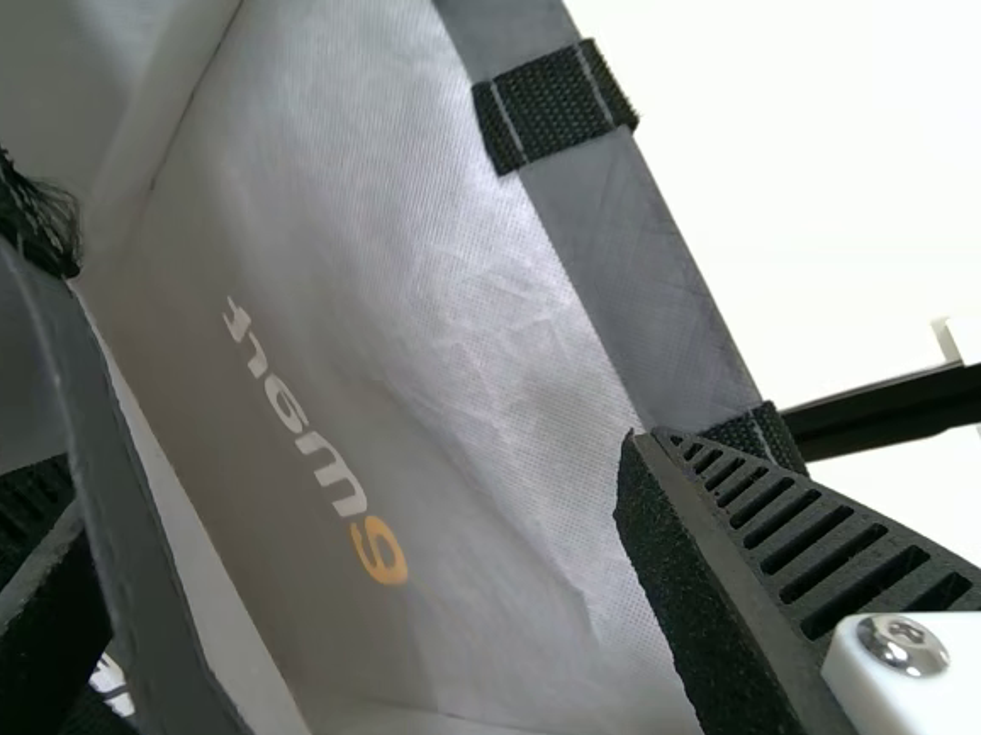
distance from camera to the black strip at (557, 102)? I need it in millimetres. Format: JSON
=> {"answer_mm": 169}
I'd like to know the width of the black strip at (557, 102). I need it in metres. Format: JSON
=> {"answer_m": 0.023}
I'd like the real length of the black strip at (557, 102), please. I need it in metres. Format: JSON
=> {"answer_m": 0.035}
